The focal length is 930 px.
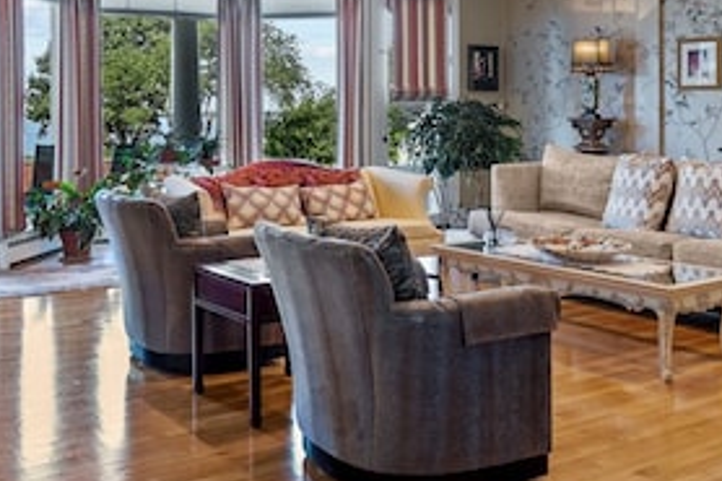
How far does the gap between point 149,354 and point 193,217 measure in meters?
0.67

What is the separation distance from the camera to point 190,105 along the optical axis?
9124 mm

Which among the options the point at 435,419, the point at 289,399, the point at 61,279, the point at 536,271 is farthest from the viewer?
the point at 61,279

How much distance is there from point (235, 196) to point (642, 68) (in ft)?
13.8

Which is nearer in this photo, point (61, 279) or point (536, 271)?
point (536, 271)

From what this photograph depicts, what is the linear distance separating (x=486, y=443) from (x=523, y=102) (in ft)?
21.8

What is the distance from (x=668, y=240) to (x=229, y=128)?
480 centimetres

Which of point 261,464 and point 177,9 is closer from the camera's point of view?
point 261,464

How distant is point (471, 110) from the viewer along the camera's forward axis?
27.7 ft

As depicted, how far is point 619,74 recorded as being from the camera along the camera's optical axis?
27.3ft

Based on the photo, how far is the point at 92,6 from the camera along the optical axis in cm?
808

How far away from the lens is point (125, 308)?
14.3 feet

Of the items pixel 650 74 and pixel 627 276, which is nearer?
pixel 627 276

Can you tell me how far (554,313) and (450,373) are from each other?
0.41 m

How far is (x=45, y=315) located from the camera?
5263 millimetres

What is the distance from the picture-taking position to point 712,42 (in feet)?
24.7

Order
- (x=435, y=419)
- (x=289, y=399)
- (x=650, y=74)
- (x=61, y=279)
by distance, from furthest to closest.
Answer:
(x=650, y=74) > (x=61, y=279) > (x=289, y=399) > (x=435, y=419)

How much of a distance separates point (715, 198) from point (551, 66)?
3675 mm

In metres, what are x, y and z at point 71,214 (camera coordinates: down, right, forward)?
(-0.20, -2.28, 7.10)

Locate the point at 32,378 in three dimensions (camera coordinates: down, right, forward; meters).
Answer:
(0.61, -1.46, 4.06)

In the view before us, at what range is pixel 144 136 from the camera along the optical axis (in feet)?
29.1

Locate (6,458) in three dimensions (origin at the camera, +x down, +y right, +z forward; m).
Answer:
(0.74, -1.21, 3.14)

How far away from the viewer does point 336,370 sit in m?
2.99
